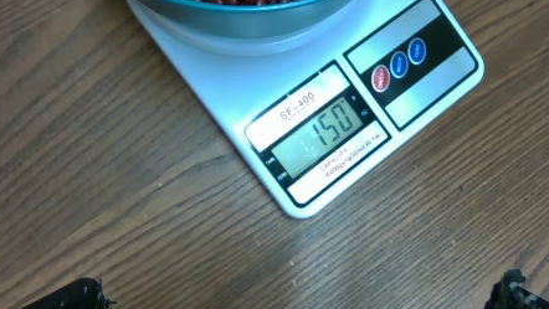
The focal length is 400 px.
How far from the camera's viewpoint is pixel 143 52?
249 mm

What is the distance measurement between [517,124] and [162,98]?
22.2 centimetres

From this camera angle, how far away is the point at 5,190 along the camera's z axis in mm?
233

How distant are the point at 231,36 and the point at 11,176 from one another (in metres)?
0.15

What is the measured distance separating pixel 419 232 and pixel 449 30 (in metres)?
0.12

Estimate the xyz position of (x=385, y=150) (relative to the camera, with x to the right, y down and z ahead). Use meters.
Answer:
(0.064, -0.002, 0.227)

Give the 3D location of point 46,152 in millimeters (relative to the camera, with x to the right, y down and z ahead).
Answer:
(-129, -1, 237)

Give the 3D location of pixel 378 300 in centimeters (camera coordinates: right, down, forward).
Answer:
(6.0, 8.5, 22.7)

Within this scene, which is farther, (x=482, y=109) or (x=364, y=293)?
(x=482, y=109)

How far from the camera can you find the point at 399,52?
23.3 cm

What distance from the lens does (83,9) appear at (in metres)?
0.25

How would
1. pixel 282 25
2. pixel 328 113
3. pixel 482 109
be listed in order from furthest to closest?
pixel 482 109
pixel 328 113
pixel 282 25

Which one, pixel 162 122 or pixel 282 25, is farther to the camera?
pixel 162 122

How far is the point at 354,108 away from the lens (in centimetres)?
22.8

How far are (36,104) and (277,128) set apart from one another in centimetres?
14.1

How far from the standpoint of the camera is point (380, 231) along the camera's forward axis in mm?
234

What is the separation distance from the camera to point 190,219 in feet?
0.76

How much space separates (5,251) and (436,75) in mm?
262

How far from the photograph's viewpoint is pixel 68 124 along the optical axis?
0.788 ft

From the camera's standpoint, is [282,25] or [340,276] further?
[340,276]

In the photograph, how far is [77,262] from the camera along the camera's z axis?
0.746 feet

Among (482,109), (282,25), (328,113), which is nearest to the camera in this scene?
(282,25)

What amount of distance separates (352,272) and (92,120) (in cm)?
17.4
